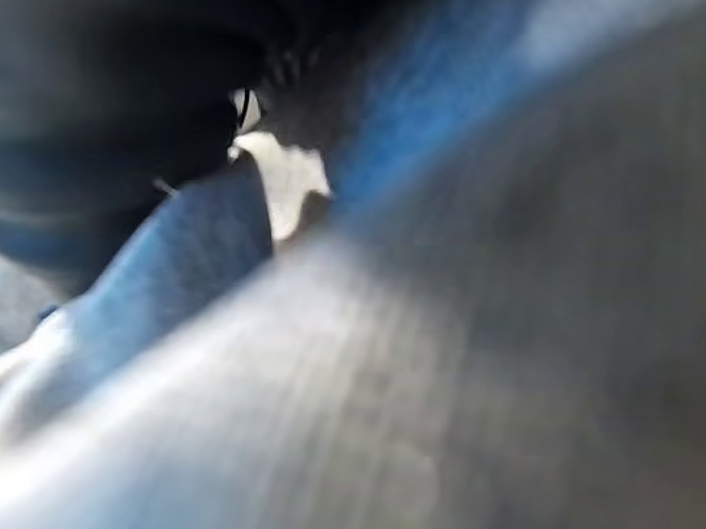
whats closer to the camera the spot at (x=570, y=411) or the spot at (x=497, y=3)

The spot at (x=570, y=411).

quick q: the spot at (x=372, y=212) under 100 millimetres from the cam? Write 1 for yes and 0 for no.

1

I'd like the distance from the camera to the spot at (x=685, y=1). No need to be exact. Say it as you would aloud.

Fifty-nine millimetres.

How far would I have to move to get from the spot at (x=478, y=496) to the spot at (x=497, y=3) in a straight line? No need to be exact. Say it as you would aloud.

Seventy millimetres.

Estimate how far the spot at (x=685, y=1) lies from the spot at (x=466, y=500) in the physical scene. No need to be exact. Say it as you would aloud.

Sixty-seven millimetres.

i need the depth for the spot at (x=478, y=496)
No need to be exact. Say it as you would aloud.

Thirty-eight millimetres.

The spot at (x=538, y=357) is how far from the spot at (x=570, y=411)? No need to be exact. Say it as you would aloud.

Six millimetres.

distance from camera to the spot at (x=466, y=500)? No need to be exact. Say it as you would aloud.

Thirty-eight millimetres.

